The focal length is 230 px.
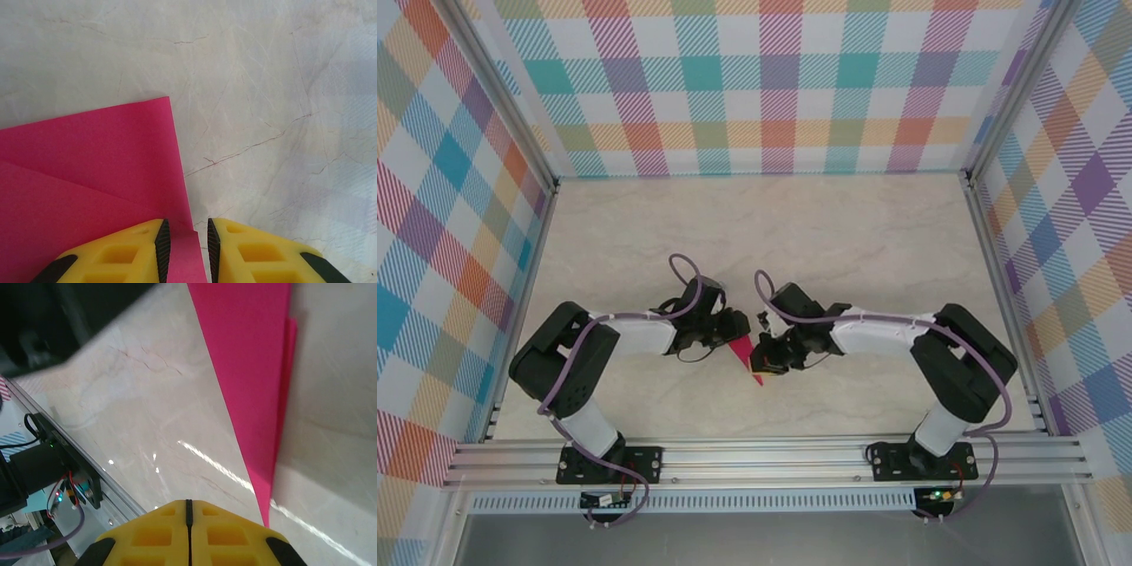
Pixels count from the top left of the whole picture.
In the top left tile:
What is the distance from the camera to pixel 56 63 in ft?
0.210

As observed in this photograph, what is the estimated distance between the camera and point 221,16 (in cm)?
9.9

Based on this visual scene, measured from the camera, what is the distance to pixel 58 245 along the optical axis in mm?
69

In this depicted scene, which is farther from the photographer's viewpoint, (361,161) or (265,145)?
(361,161)

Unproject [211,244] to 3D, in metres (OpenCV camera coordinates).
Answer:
(0.010, 0.041, 0.091)

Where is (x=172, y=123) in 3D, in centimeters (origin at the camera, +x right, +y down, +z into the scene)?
(-0.5, -0.7, 8.9)

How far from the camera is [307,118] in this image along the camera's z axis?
0.160 metres

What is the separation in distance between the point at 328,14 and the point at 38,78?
18.4 cm

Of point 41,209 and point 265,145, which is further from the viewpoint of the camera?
point 265,145

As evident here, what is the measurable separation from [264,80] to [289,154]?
55mm

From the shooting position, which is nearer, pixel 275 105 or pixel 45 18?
pixel 45 18

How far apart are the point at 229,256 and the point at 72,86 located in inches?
2.58

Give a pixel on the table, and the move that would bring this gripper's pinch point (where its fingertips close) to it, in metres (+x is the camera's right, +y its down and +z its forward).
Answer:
(265, 88), offset (0.043, -0.064, 0.032)

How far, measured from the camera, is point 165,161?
0.089m

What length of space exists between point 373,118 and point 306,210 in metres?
0.164

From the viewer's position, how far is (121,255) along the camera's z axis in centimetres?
7.2

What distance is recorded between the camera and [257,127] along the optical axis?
0.410ft

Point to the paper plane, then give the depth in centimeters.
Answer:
(89, 177), 7.2 centimeters

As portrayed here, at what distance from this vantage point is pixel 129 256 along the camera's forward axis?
0.071 metres
